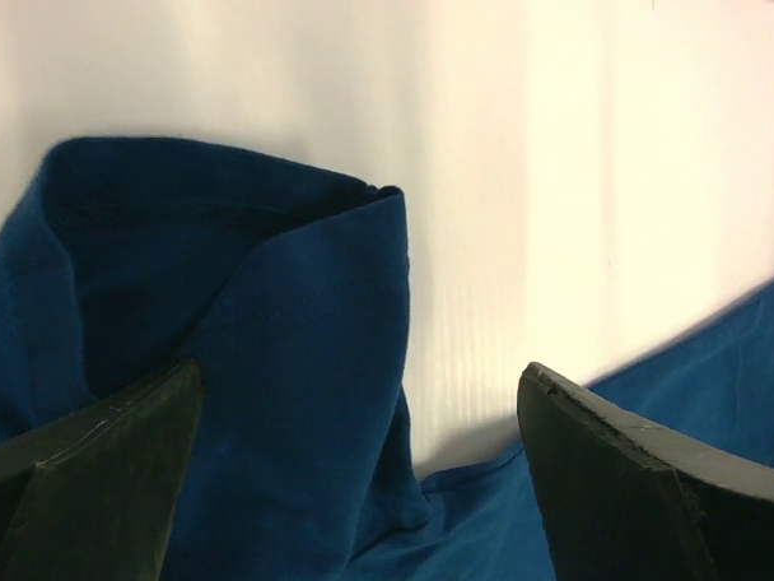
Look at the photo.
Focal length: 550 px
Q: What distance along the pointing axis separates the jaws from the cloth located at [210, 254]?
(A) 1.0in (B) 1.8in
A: A
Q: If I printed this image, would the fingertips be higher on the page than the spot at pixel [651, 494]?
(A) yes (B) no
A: A
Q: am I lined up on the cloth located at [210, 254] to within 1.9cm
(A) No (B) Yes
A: A
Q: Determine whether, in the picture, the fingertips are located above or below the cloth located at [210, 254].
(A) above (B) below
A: B
